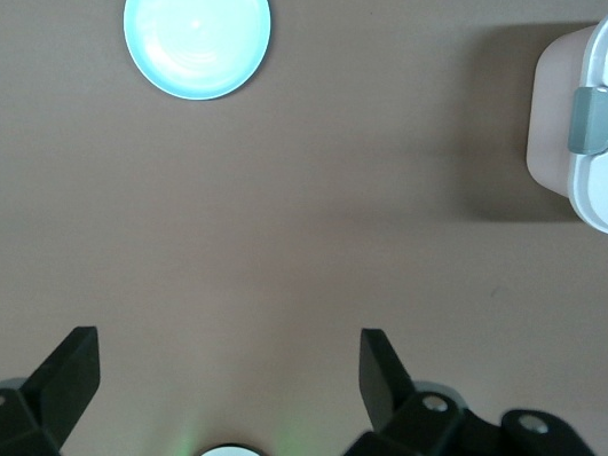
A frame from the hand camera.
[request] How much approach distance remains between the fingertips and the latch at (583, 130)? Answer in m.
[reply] approx. 0.273 m
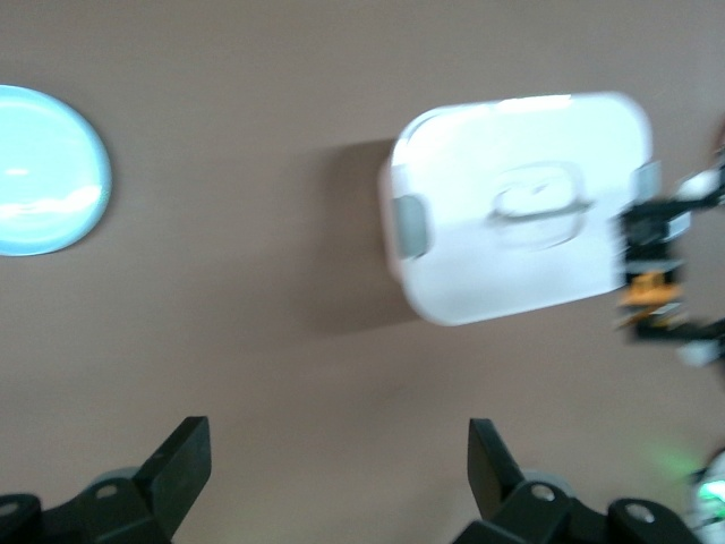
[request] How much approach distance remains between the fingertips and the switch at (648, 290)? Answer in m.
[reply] approx. 0.052 m
